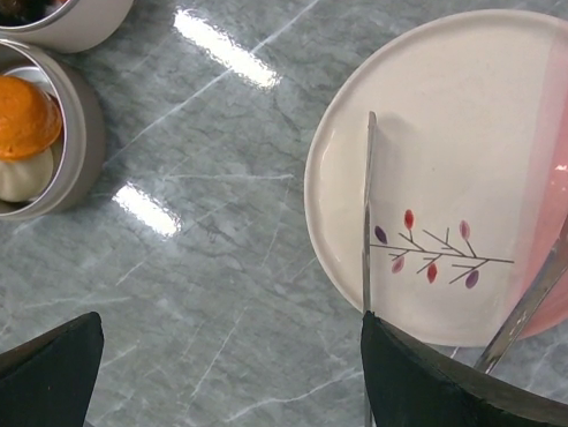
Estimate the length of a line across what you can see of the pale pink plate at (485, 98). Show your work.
Real size ≈ 16.4 cm
Opposite edges: (339, 92), (562, 222)
Size in pixels = √((562 - 339)² + (222 - 92)²) = 258 px
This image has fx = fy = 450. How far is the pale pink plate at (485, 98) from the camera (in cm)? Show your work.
Depth = focal length × real size / size in pixels = 450 × 16.4 / 258 = 28.6 cm
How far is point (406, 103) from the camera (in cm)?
28.7
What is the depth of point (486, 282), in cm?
30.0
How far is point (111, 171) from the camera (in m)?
0.337
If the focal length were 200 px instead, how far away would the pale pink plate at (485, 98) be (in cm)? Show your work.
Depth = focal length × real size / size in pixels = 200 × 16.4 / 258 = 12.7 cm
